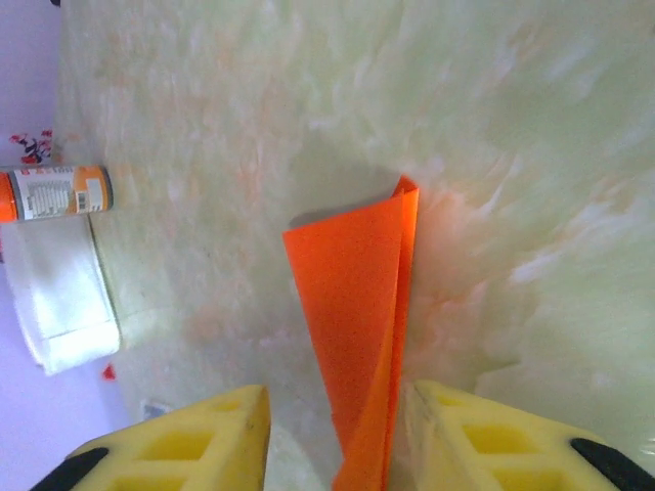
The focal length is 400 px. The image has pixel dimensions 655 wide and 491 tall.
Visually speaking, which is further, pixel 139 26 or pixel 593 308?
pixel 139 26

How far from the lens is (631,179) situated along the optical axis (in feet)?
0.328

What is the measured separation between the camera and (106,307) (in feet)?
1.839

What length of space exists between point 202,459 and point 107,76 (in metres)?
0.425

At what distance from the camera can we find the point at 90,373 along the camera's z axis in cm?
71.2

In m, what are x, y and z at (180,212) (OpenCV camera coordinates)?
(-0.119, -0.027, 0.315)

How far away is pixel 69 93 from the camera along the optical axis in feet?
1.670

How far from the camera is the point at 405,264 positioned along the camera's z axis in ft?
0.516

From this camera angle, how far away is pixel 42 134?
0.668 meters

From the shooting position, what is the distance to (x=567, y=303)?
11.7cm

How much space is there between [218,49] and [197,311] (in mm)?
203

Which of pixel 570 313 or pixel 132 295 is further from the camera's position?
pixel 132 295

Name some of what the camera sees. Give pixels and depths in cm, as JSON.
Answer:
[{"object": "folded paper", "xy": [352, 307], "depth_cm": 18.2}]

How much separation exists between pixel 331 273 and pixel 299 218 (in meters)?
0.035

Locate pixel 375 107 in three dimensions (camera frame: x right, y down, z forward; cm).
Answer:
(1.7, -5.4, 15.5)

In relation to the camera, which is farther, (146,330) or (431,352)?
(146,330)

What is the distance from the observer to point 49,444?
25.53 inches

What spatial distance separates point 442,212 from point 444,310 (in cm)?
3.7
